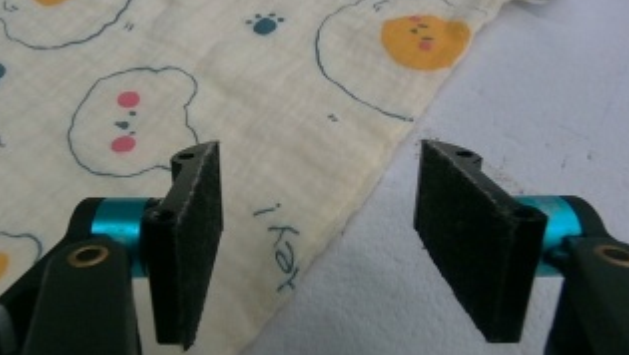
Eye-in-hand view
1. depth check: the cloth at pixel (152, 48) beyond point (100, 260)? Return JSON.
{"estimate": true}
2. In this photo, does point (430, 152) lie less than 4.1 cm from the point the shot was taken from? Return JSON.
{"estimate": false}
3. What's the camera depth reading for point (402, 132), in centimeters? Return JSON.
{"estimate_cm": 15.7}
4. How far does the camera sit from point (578, 140), in centimeters? Return JSON.
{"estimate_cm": 15.9}
5. What is the depth value of point (310, 190), in centimeters? Return JSON.
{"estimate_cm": 14.3}
6. Is it point (254, 336) or point (502, 328) that's closer to the camera? Return JSON.
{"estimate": "point (502, 328)"}
7. What is the Euclidean distance between point (430, 152) and the cloth at pixel (152, 48), in centimeters? Return JSON.
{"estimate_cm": 13.1}
